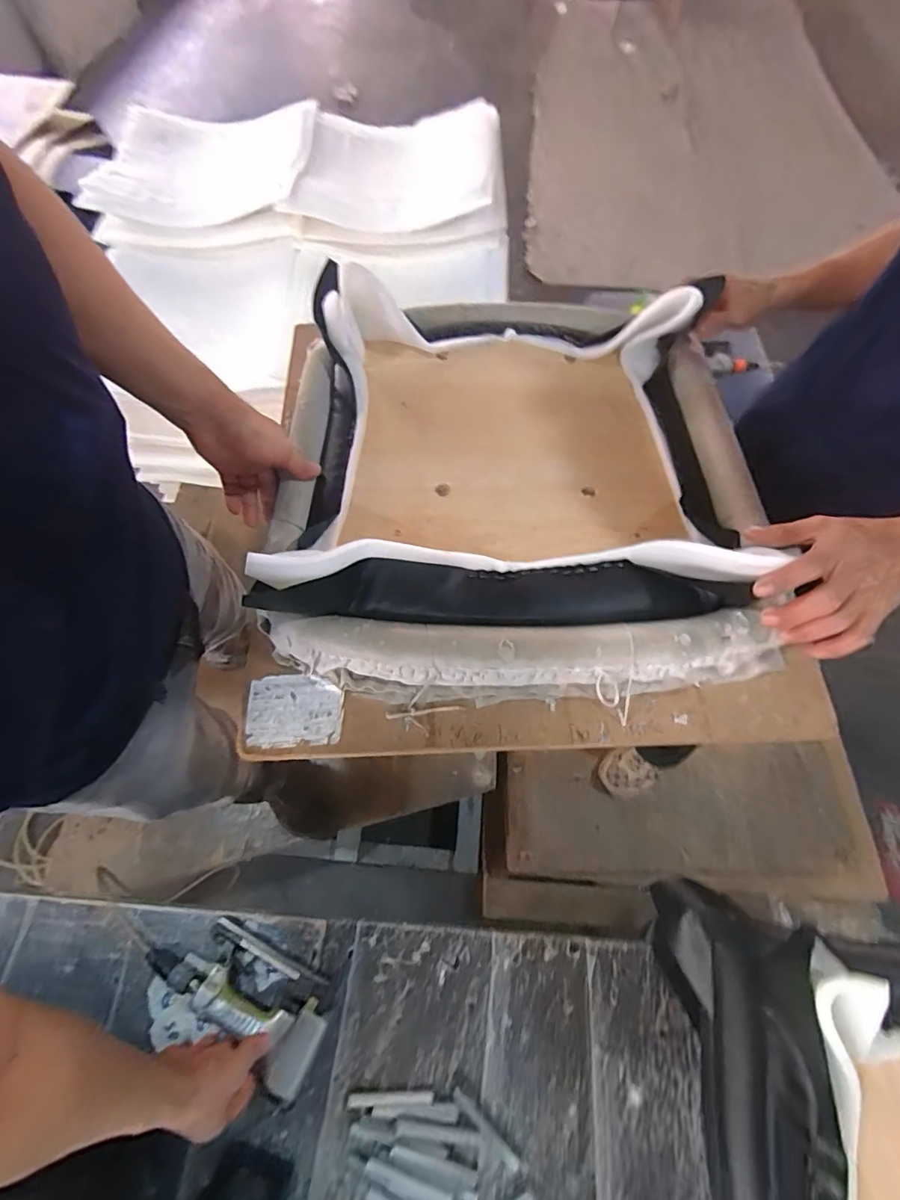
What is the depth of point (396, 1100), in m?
0.62
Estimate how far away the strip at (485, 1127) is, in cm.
61.2
